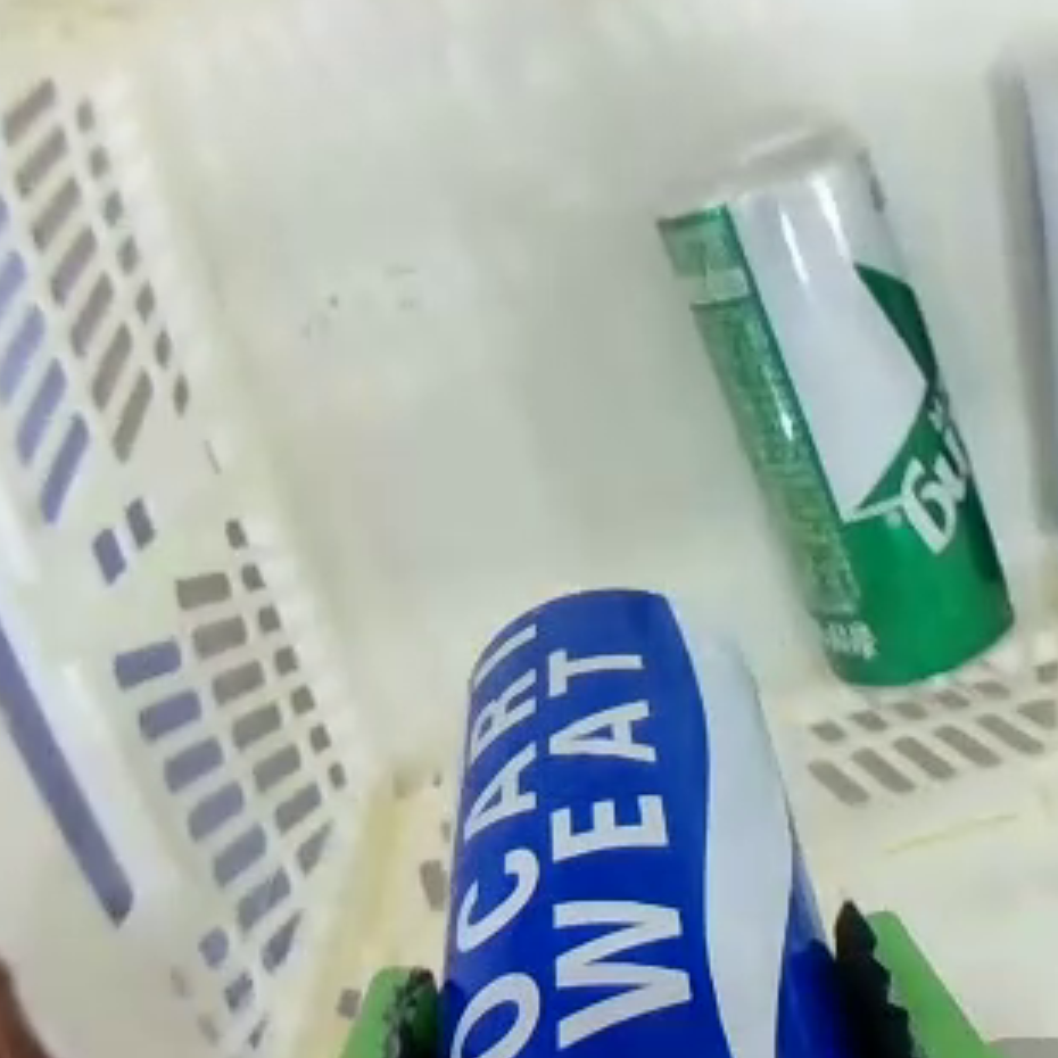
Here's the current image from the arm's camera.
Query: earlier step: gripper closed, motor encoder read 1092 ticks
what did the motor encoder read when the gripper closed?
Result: 1092 ticks
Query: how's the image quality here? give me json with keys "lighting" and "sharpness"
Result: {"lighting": "bright", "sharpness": "somewhat soft and blurry"}
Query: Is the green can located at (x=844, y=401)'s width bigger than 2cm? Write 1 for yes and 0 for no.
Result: 1
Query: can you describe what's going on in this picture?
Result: a gripper with green fingers is holding a blue and white pocari sweat container inside a pale plastic basket. a green and white can lies further in on the right, and the basket's slotted wall runs down the left side.
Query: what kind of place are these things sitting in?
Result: they're in a whitish plastic basket with slotted holes in its sides.
